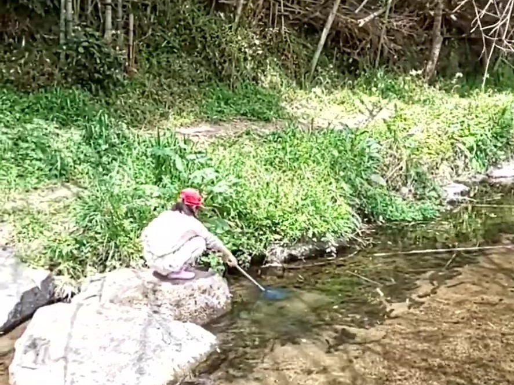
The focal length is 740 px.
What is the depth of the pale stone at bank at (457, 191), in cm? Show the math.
Edge pixels: (442, 189), (469, 189)
Physical size ≈ 29.0 cm
Size in the image = 469 − 442 = 27 px
Distance = focal length × physical size / size in the image = 740 × 29.0 / 27 = 794.8 cm
